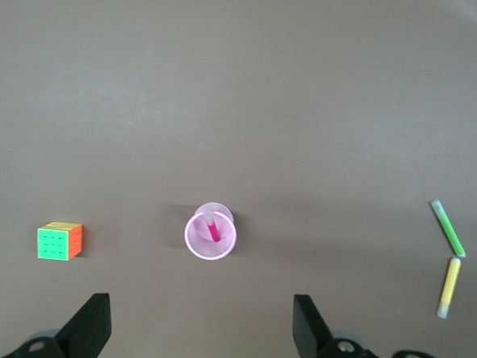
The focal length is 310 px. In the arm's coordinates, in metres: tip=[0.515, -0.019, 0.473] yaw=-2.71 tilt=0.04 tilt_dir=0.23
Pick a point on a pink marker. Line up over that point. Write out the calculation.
Pink marker: pixel (214, 232)
Going straight down, the gripper lands at: (226, 207)
Gap right in the image ≈ -0.023 m
Gap up in the image ≈ -0.041 m
Image right, in the arm's axes = (cos(yaw), sin(yaw)) = (cos(-2.71), sin(-2.71)) = (-0.908, -0.418)
Image up, in the arm's axes = (-sin(yaw), cos(yaw)) = (0.418, -0.908)
Move = gap right × image right + gap up × image up = -0.023 × (-0.908, -0.418) + (-0.041) × (0.418, -0.908) = (0.004, 0.047) m
New position = tip + move = (0.515, -0.019) + (0.004, 0.047) = (0.519, 0.028) m
Length of the move = √(0.004² + 0.047²) = 0.047 m
Lined up to begin with (within 0.02 m)? 0.047 ≥ 0.02, so no
